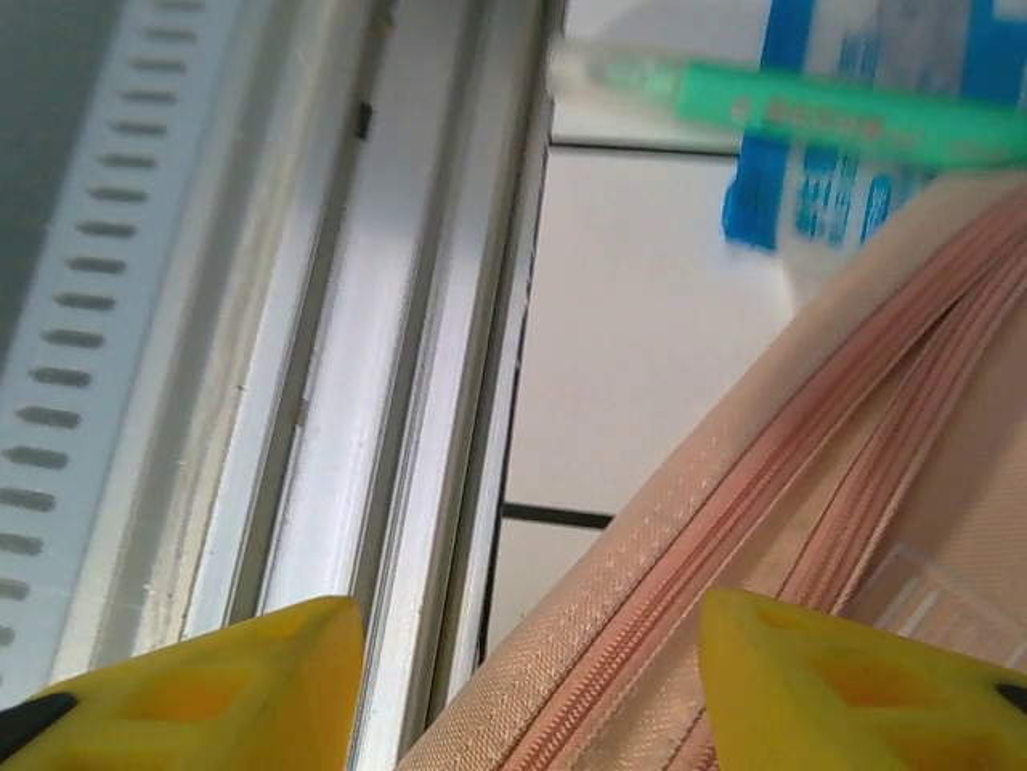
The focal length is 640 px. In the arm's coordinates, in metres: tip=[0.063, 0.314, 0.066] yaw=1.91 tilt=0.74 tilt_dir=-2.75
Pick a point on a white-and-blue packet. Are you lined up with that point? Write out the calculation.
White-and-blue packet: pixel (835, 179)
Where the gripper would land if it went straight down: (536, 610)
Error right in the picture ~ 0.080 m
Error up in the picture ~ 0.103 m
Picture right, in the arm's axes = (cos(yaw), sin(yaw)) = (cos(1.91), sin(1.91)) = (-0.333, 0.943)
Picture up, in the arm's axes = (-sin(yaw), cos(yaw)) = (-0.943, -0.333)
Move = error right * picture right + error up * picture up = 0.080 * (-0.333, 0.943) + 0.103 * (-0.943, -0.333) = (-0.124, 0.041) m
New position = tip + move = (0.063, 0.314) + (-0.124, 0.041) = (-0.061, 0.355) m
Length of the move = sqrt((-0.124)**2 + 0.041**2) = 0.131 m
Lined up (within 0.02 m)? 0.131 >= 0.02, so no
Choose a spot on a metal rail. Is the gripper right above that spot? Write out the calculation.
Metal rail: pixel (403, 322)
Where the gripper would land if it went straight down: (536, 610)
Error right in the picture ~ -0.032 m
Error up in the picture ~ 0.071 m
Picture right, in the arm's axes = (cos(yaw), sin(yaw)) = (cos(1.91), sin(1.91)) = (-0.333, 0.943)
Picture up, in the arm's axes = (-sin(yaw), cos(yaw)) = (-0.943, -0.333)
Move = error right * picture right + error up * picture up = -0.032 * (-0.333, 0.943) + 0.071 * (-0.943, -0.333) = (-0.056, -0.054) m
New position = tip + move = (0.063, 0.314) + (-0.056, -0.054) = (0.007, 0.260) m
Length of the move = sqrt((-0.056)**2 + (-0.054)**2) = 0.078 m
Lined up (within 0.02 m)? 0.078 >= 0.02, so no
